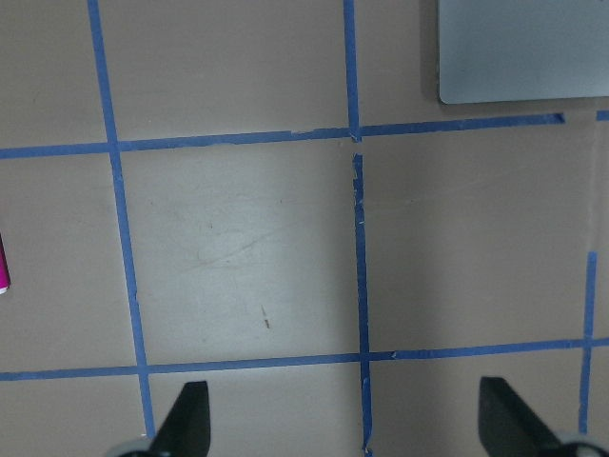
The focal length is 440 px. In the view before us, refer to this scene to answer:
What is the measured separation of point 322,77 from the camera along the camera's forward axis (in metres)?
0.426

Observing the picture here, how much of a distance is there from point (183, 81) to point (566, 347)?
19.22 inches

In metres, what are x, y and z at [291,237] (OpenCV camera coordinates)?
(-0.018, 0.010, 0.455)

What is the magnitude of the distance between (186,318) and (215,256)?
76mm

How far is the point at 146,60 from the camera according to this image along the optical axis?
423mm

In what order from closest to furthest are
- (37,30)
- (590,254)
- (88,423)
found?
(37,30)
(590,254)
(88,423)

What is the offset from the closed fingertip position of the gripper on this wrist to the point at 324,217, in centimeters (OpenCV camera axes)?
(0.4, -6.9, 29.0)

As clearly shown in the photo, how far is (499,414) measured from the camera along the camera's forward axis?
0.426 feet

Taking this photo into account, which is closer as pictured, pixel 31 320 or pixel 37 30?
pixel 37 30

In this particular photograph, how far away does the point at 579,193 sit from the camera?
1.463 ft

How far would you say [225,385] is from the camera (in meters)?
0.485

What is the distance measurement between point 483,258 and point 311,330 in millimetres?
196

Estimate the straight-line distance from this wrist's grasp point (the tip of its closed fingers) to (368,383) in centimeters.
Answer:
34.7

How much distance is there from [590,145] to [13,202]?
58.5 cm

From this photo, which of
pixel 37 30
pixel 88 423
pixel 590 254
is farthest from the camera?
pixel 88 423

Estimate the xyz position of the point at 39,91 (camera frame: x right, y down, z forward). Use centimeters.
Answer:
(-26.3, -13.3, 42.8)

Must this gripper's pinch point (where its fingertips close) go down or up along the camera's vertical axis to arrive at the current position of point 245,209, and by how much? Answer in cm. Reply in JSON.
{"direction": "up", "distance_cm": 7.7}

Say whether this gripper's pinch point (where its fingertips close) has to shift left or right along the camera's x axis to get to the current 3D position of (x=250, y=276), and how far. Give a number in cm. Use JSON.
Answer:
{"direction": "left", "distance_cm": 7.3}

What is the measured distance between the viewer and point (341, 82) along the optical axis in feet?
1.401

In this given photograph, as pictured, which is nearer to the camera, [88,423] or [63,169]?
[63,169]

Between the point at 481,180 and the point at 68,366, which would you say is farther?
the point at 68,366

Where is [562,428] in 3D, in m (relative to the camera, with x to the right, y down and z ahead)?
(0.287, 0.227, 0.495)

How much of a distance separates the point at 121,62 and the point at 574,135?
1.474 feet

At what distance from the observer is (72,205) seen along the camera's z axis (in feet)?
1.471

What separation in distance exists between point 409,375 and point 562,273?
0.638 feet

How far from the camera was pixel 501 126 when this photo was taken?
0.434m

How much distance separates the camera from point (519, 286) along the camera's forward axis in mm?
464
